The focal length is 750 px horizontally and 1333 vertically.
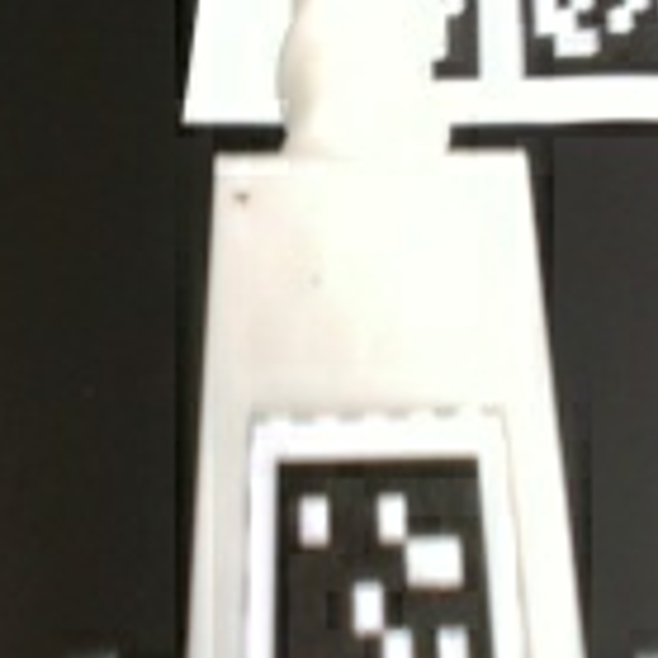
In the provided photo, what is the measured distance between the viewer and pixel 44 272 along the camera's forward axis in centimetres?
23.8

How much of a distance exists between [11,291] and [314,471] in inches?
7.38

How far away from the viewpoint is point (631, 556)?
194 millimetres

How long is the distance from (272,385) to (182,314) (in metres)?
0.153

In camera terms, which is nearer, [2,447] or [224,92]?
[2,447]

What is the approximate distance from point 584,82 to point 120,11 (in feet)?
0.539

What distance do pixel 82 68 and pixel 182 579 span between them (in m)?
0.122

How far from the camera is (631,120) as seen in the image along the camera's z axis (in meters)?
0.239

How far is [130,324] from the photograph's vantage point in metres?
0.229

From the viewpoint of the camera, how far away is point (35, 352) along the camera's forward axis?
0.228 metres

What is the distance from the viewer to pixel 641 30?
25.0cm

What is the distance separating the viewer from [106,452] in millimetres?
215

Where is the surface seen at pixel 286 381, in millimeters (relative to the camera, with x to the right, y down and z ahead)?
(-5, 3, 81)

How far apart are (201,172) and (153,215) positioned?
17 mm

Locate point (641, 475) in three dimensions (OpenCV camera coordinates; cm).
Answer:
(8.4, 2.2, 20.0)

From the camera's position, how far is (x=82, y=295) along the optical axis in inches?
9.21

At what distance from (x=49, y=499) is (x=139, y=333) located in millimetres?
37

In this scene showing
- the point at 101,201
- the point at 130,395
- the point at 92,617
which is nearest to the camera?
the point at 92,617

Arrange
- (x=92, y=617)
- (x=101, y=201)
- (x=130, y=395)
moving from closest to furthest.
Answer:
(x=92, y=617)
(x=130, y=395)
(x=101, y=201)

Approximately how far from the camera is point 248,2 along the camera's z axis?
0.270 meters

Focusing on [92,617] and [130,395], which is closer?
[92,617]

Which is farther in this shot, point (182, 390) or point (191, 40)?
point (191, 40)

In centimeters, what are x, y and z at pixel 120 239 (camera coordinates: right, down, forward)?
(-6.7, -1.6, 24.0)
